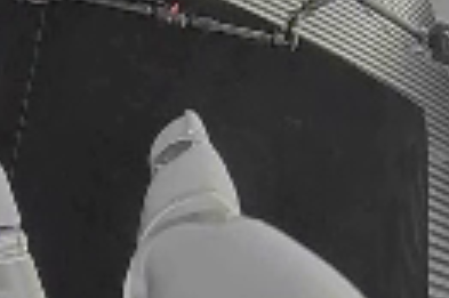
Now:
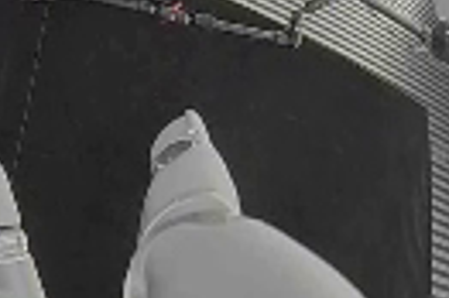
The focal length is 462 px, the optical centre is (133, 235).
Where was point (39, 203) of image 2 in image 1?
[38, 204]
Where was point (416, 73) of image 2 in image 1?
[413, 74]
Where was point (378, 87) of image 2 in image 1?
[375, 88]
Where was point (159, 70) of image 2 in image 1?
[157, 71]
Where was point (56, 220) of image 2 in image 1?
[55, 221]
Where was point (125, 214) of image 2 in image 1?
[122, 215]
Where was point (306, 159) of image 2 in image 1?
[304, 160]
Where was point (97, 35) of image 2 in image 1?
[94, 37]
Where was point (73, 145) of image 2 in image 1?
[71, 147]
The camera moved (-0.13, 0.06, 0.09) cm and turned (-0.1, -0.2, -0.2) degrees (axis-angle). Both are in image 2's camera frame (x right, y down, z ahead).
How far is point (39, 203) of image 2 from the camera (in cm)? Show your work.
Match in image 1: (38, 204)
Lens distortion: too large to triangulate
Estimated depth ≈ 85.5 cm
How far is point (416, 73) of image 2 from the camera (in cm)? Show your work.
Match in image 1: (413, 74)
Lens distortion: too large to triangulate
Estimated depth ≈ 125.0 cm
